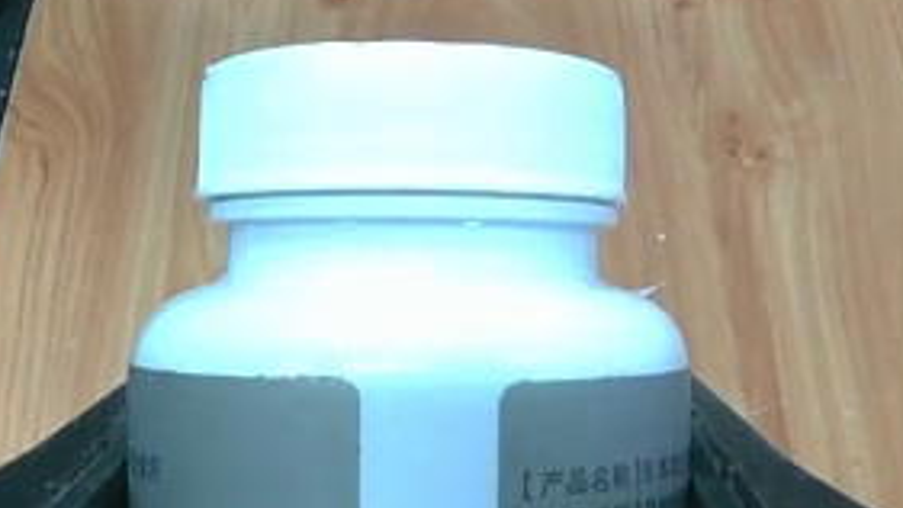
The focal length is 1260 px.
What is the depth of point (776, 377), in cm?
42.0
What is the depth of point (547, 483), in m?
0.092
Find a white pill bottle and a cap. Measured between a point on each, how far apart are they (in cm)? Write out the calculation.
White pill bottle: at (409, 429), depth ≈ 8.9 cm
Cap: at (326, 114), depth ≈ 9.8 cm
Offset across the image ≈ 2.4 cm
Depth offset = 9.8 - 8.9 = 0.9 cm
Straight-line distance = √(offset across the image² + depth offset²) = √(2.4² + 0.9²) = 2.6 cm
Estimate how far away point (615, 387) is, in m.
0.096
